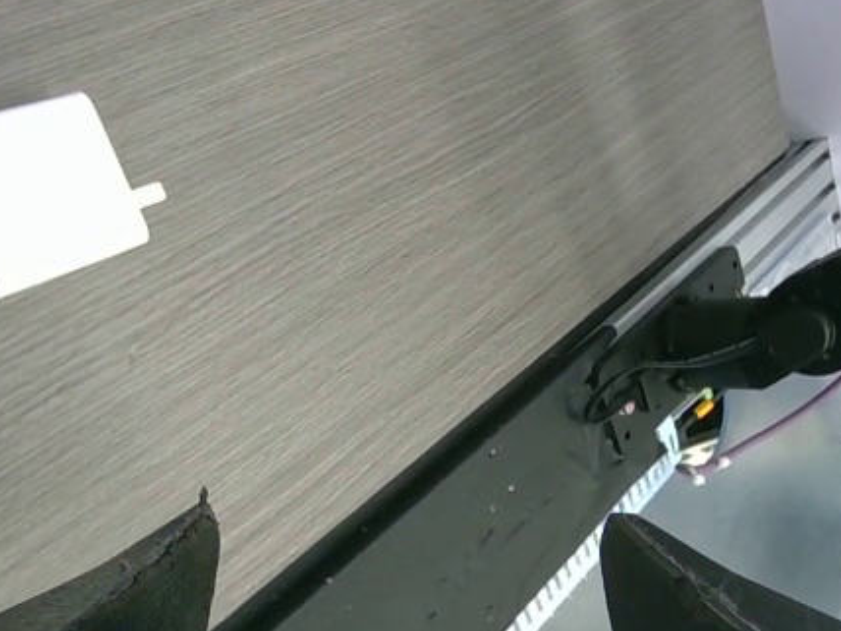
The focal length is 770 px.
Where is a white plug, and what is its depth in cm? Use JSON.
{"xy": [30, 199], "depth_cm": 24.6}
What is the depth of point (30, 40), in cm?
27.1
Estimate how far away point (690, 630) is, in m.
0.100
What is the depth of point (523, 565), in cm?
46.4
